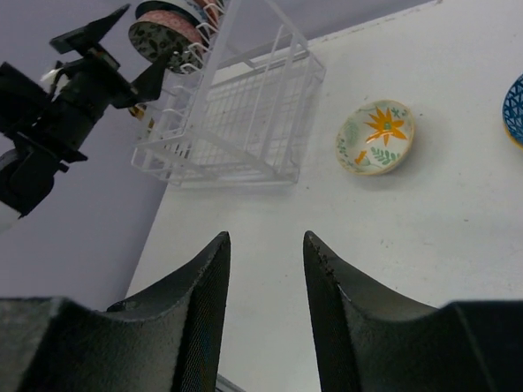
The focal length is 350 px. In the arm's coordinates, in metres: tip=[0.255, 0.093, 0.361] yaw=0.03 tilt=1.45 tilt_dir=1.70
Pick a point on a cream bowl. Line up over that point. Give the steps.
Cream bowl: pixel (376, 137)
Going straight down, the gripper lands at: (476, 324)
Gap right in the picture ≈ -0.064 m
Gap up in the picture ≈ 0.281 m
Picture right, in the arm's axes = (cos(yaw), sin(yaw)) = (cos(0.03), sin(0.03)) = (1.000, 0.030)
Picture up, in the arm's axes = (-sin(yaw), cos(yaw)) = (-0.030, 1.000)
Move = gap right × picture right + gap up × picture up = -0.064 × (1.000, 0.030) + 0.281 × (-0.030, 1.000) = (-0.072, 0.279) m
Target = tip + move = (0.255, 0.093) + (-0.072, 0.279) = (0.183, 0.372) m
Length of the move = √((-0.072)² + 0.279²) = 0.288 m
Already lined up (within 0.02 m)? 0.288 ≥ 0.02, so no
